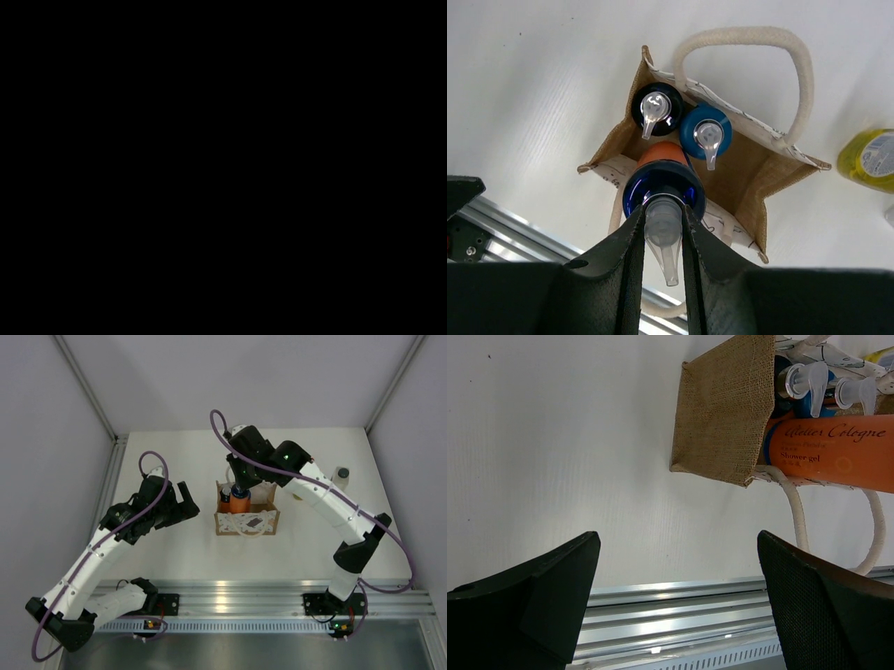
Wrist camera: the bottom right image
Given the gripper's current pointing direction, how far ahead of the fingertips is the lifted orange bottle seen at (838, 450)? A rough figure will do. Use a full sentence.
The forward distance from the fingertips along the gripper's pointing direction to the lifted orange bottle seen at (838, 450) is 8 centimetres.
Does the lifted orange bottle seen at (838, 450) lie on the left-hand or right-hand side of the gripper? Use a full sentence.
Relative to the gripper, the lifted orange bottle seen at (838, 450) is on the right.
